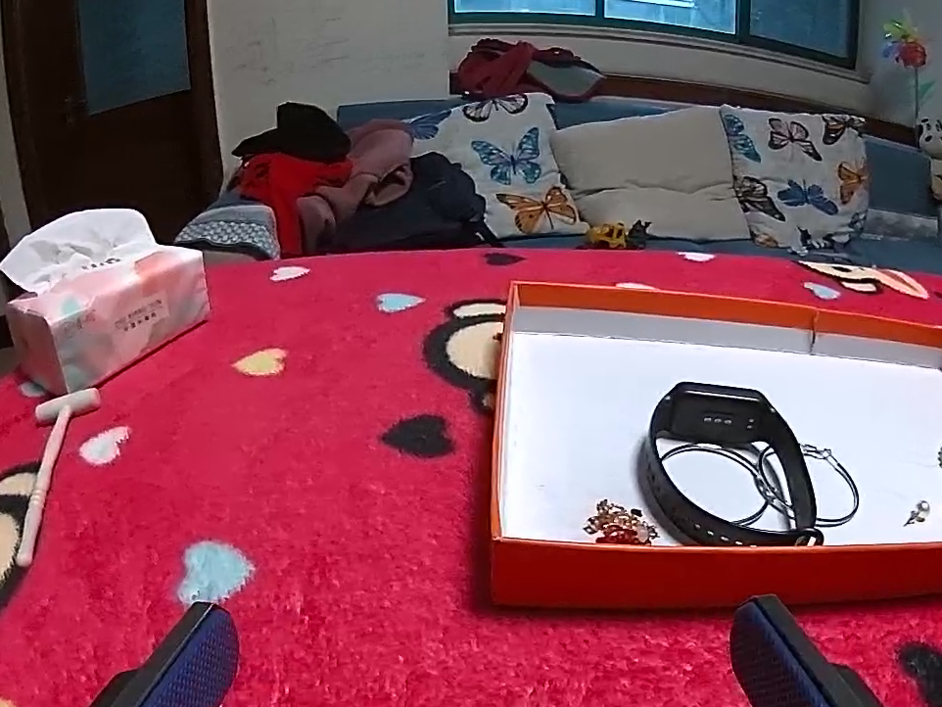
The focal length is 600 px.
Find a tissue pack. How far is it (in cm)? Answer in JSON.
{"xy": [108, 306], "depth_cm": 29.5}
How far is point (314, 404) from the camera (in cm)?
28.6
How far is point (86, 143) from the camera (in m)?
1.781
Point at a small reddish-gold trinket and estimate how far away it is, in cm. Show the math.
Location: (617, 524)
Endpoints: (589, 518), (653, 536)
Size in the image = √((653 − 589)² + (536 − 518)²) = 66 px
Actual size ≈ 2.4 cm
Depth = focal length × actual size / size in the image = 600 × 2.4 / 66 = 21.8 cm
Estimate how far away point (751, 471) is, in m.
0.236
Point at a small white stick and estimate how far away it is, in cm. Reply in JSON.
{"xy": [46, 465], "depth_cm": 23.7}
